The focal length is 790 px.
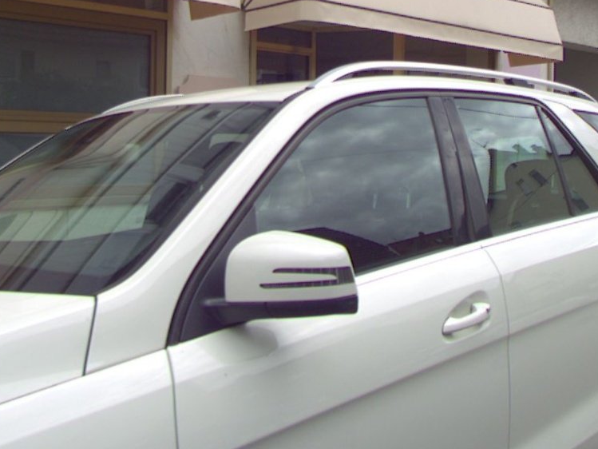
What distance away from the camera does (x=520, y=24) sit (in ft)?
25.6

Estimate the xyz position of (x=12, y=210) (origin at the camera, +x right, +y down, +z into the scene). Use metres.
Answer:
(-1.00, -0.05, 2.72)

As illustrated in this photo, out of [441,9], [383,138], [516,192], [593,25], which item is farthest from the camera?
[593,25]

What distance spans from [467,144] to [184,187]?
1.37 m

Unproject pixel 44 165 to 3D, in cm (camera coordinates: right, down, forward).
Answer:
(-97, -21, 297)

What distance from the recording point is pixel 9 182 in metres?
2.82

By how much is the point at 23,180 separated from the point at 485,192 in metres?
1.85

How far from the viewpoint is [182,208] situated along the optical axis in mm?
3355

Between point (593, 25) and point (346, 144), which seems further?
point (593, 25)

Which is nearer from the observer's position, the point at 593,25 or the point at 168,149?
the point at 168,149

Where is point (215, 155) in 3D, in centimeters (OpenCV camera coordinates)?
(-21, -17, 199)

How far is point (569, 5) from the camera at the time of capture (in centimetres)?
1012

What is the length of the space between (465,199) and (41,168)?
169 cm

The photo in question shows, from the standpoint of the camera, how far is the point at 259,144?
1864 mm

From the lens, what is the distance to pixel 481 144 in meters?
2.45

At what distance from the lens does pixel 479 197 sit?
337cm

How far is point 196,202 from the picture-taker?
3.49 m

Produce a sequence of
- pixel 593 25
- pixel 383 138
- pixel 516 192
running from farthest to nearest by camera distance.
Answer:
pixel 593 25 > pixel 516 192 > pixel 383 138

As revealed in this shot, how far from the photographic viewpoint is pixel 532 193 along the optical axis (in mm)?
3066

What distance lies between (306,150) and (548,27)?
6892mm

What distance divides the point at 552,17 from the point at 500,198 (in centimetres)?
712

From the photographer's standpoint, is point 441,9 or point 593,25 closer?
point 441,9

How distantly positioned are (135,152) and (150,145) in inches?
3.2
